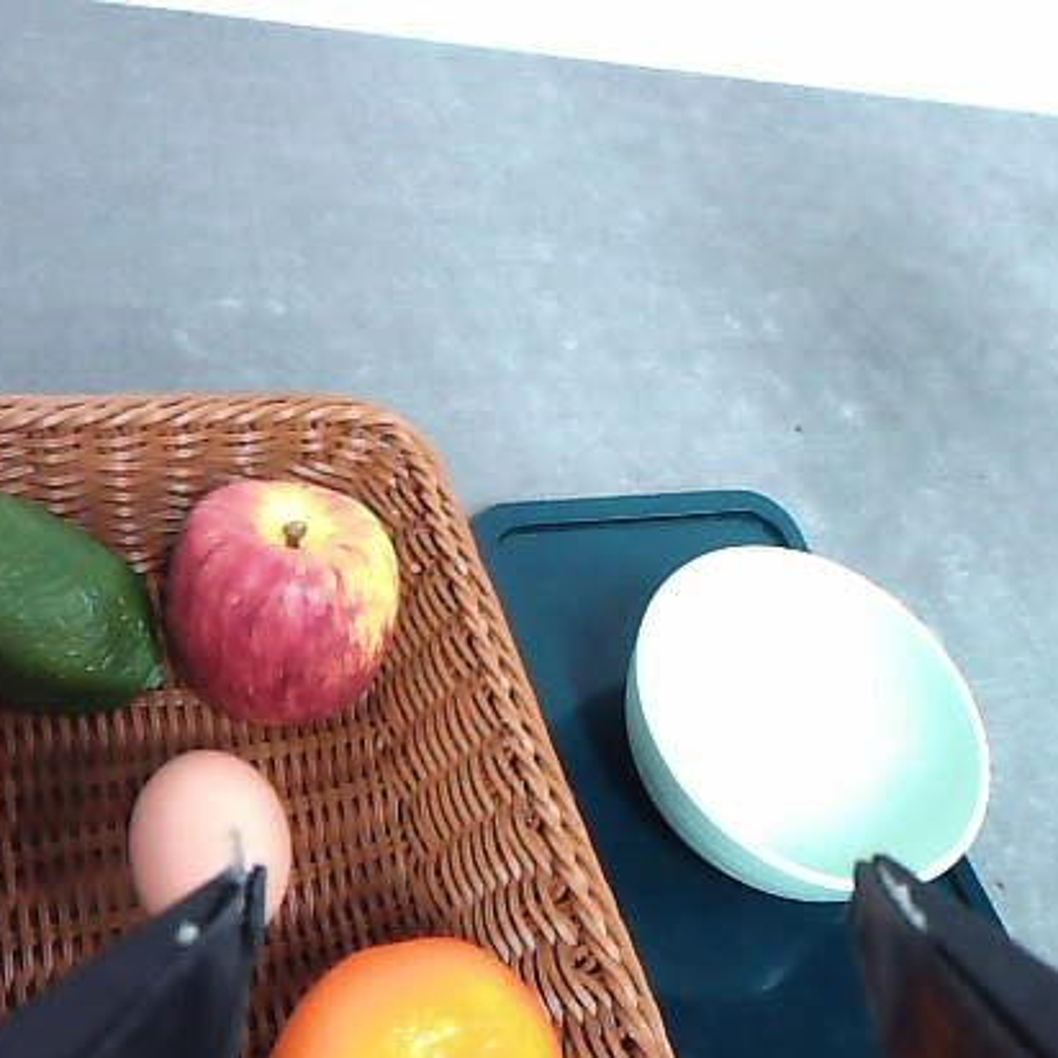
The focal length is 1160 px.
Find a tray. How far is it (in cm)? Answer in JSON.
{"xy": [756, 987], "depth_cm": 40.8}
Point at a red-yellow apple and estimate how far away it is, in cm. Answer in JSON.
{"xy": [283, 589], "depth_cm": 33.6}
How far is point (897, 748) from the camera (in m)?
0.454
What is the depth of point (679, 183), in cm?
68.2
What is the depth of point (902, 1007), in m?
0.110
